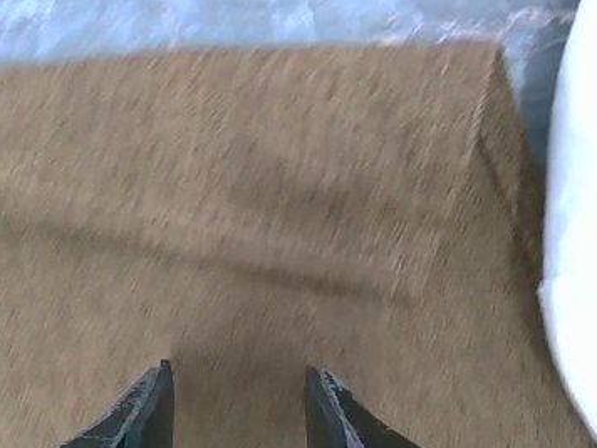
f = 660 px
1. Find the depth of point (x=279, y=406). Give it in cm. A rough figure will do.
15 cm
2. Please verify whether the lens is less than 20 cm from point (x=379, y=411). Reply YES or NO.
YES
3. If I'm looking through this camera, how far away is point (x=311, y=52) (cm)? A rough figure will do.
16 cm
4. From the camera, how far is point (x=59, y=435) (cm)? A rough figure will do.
15 cm
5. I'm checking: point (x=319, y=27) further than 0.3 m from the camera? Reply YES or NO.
NO
